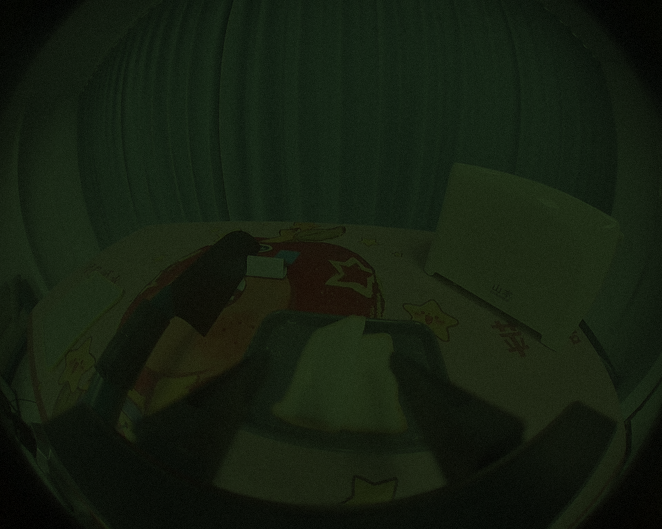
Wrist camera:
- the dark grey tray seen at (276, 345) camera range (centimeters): 14.2
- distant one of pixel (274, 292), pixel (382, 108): pixel (382, 108)
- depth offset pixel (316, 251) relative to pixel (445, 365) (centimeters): 19.2
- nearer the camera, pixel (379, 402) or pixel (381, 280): pixel (379, 402)
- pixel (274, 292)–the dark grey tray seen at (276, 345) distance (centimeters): 7.8
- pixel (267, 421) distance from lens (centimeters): 8.8
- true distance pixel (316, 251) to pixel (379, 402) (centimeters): 24.5
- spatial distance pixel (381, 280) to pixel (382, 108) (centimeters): 82.5
